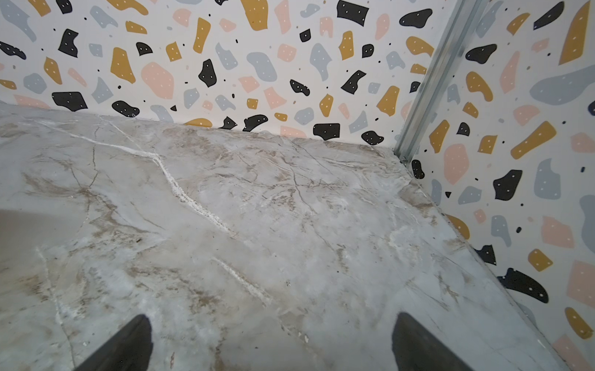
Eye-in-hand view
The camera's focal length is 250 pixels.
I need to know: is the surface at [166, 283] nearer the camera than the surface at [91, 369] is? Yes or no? No.
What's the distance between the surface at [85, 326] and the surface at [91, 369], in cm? 15.4 centimetres.
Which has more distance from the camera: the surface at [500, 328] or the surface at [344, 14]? The surface at [344, 14].
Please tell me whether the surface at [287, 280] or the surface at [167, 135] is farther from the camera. The surface at [167, 135].
